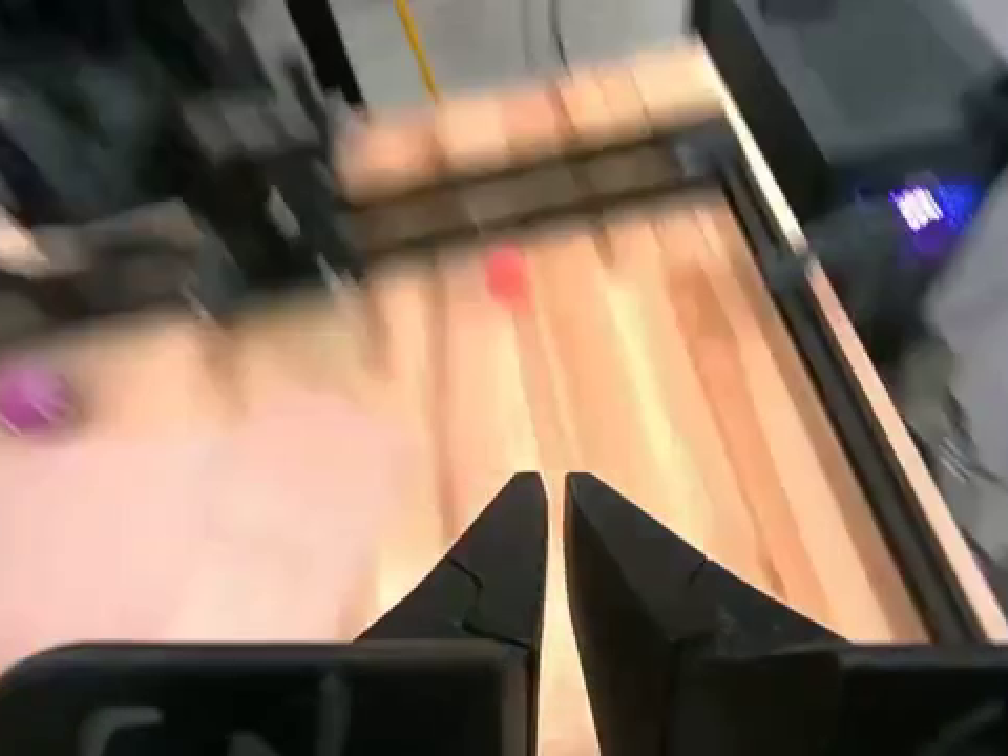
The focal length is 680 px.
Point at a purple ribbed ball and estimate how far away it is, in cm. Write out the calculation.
Pixel: (30, 395)
Edges: (31, 360), (31, 435)
Span in pixels = 435 - 360 = 75 px
Real span ≈ 5.5 cm
Depth = focal length · real span / span in pixels = 680 · 5.5 / 75 = 49.9 cm
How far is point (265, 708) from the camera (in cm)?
3.5
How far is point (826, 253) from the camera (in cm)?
46.2
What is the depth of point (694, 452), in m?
0.42
